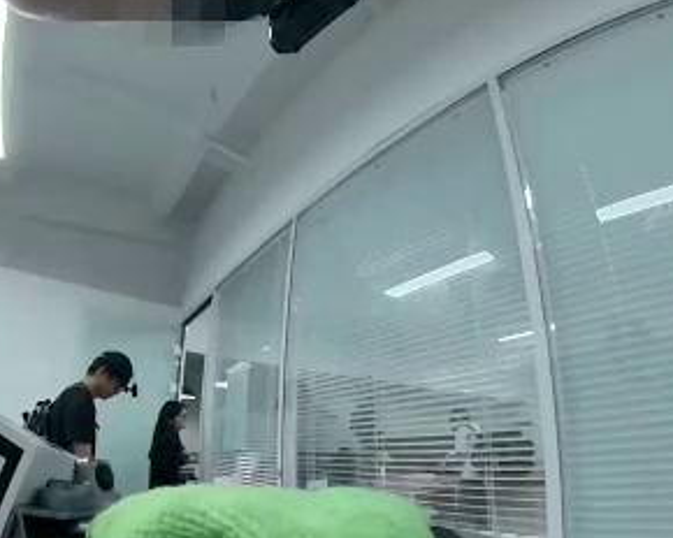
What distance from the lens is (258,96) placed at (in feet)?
8.267

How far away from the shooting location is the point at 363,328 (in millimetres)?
1155

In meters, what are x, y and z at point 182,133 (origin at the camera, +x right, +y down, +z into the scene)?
(-1.209, -1.078, 2.770)

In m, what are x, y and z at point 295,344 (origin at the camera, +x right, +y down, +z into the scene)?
(-0.176, 0.309, 1.467)

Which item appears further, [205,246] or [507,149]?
[205,246]

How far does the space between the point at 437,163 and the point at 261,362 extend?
1184 mm

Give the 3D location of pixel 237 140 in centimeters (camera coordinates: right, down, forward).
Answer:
(-78.3, -101.9, 284.1)

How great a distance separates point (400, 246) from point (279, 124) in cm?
179.8

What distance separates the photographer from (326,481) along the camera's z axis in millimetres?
1073

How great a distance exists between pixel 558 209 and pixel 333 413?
0.937 metres

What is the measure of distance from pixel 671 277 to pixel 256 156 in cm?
266.0

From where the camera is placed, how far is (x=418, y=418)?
0.854 meters

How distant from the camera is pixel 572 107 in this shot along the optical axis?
2.597ft

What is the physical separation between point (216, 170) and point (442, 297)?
2761mm

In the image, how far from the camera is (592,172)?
2.272 feet

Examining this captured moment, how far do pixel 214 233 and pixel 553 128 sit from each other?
2672 millimetres

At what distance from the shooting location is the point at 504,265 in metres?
0.801

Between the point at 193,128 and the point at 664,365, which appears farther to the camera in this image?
the point at 193,128

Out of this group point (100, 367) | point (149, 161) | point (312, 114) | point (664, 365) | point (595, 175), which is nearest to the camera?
point (664, 365)

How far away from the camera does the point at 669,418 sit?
0.401 metres

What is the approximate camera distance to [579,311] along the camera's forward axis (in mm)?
616

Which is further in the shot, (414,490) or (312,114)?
(312,114)

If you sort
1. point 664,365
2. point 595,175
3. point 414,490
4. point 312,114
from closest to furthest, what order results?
point 664,365
point 595,175
point 414,490
point 312,114
